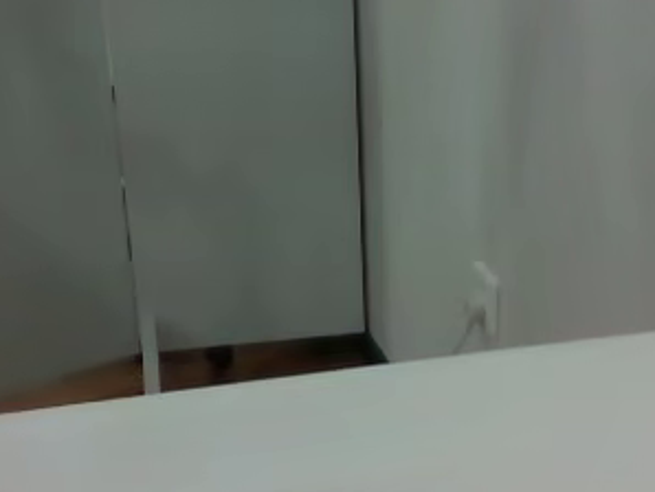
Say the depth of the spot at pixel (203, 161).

approximately 179.1 cm

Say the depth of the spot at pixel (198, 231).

approximately 183.5 cm

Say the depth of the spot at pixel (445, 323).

approximately 153.3 cm

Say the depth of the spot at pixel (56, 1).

approximately 170.5 cm

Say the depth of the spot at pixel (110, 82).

approximately 173.9 cm

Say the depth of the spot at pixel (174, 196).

approximately 181.1 cm

